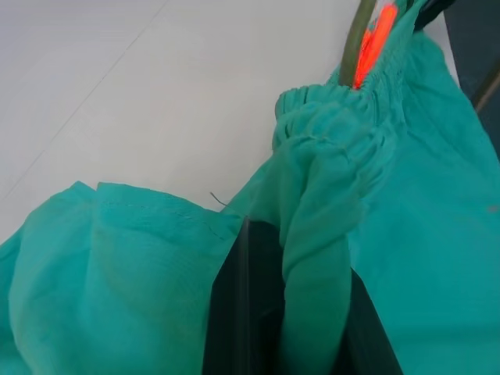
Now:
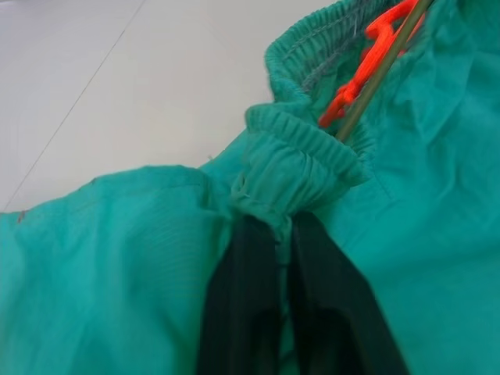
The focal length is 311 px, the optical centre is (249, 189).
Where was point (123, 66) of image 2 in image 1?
[150, 49]
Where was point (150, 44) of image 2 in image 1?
[172, 36]
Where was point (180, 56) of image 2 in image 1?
[194, 50]
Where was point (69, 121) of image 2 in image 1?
[105, 83]
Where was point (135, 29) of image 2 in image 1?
[161, 22]
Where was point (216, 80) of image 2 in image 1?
[218, 72]
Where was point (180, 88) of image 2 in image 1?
[191, 73]
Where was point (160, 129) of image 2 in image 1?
[174, 99]
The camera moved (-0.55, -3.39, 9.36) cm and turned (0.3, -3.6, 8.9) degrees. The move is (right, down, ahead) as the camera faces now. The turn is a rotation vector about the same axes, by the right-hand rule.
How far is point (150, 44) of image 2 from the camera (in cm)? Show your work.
Match in image 1: (172, 36)
Lens distortion: small
Corrected for the turn = (172, 36) rotated by (-0.3, 3.6, -8.9) degrees = (170, 52)
Disparity in x = 170 - 150 = 20 px
Pixels from centre = 170 - 249 = -79 px
Depth = (focal length · move right - pixels from centre · move ahead) / disparity = (311 · (-0.55) - (-79) · 9.36) / 20 = (-171.05 - (-739.44)) / 20 = 568.39 / 20 = 28.4 cm
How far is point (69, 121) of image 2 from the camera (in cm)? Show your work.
Match in image 1: (105, 83)
Lens distortion: small
Corrected for the turn = (105, 83) rotated by (-0.3, 3.6, -8.9) degrees = (114, 109)
Disparity in x = 114 - 69 = 45 px
Pixels from centre = 114 - 249 = -135 px
Depth = (focal length · move right - pixels from centre · move ahead) / disparity = (311 · (-0.55) - (-135) · 9.36) / 45 = (-171.05 - (-1263.6)) / 45 = 1092.55 / 45 = 24.3 cm
